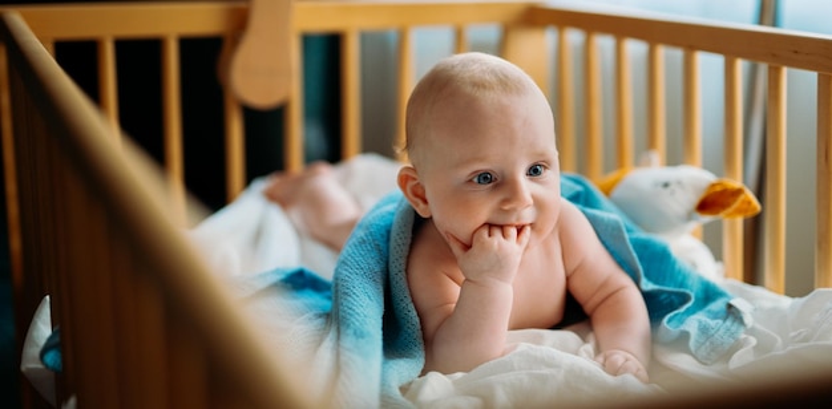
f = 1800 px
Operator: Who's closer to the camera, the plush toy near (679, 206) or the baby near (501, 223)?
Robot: baby
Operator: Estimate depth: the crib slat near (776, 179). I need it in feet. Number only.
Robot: 6.3
